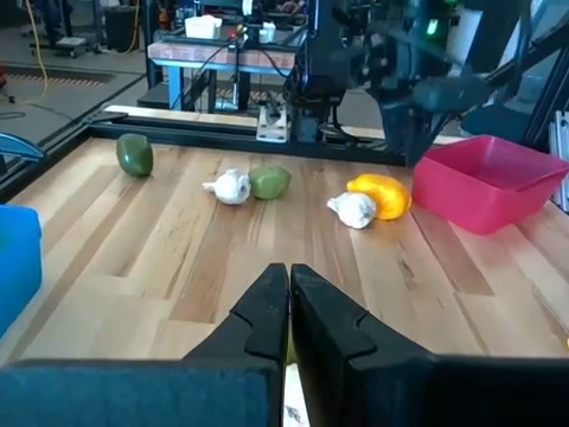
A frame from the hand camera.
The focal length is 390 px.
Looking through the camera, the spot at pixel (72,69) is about 434.0 centimetres away.
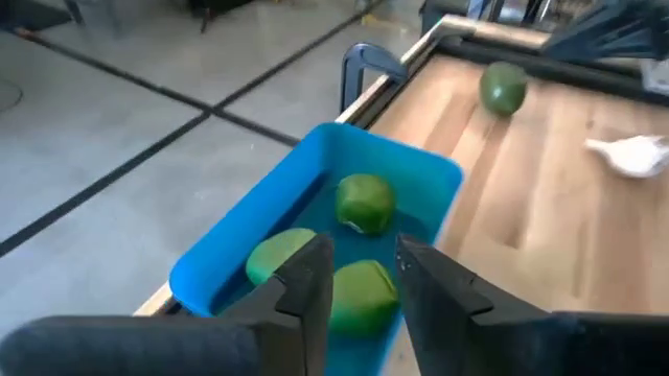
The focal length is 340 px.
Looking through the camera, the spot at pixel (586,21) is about 25.9 centimetres away.
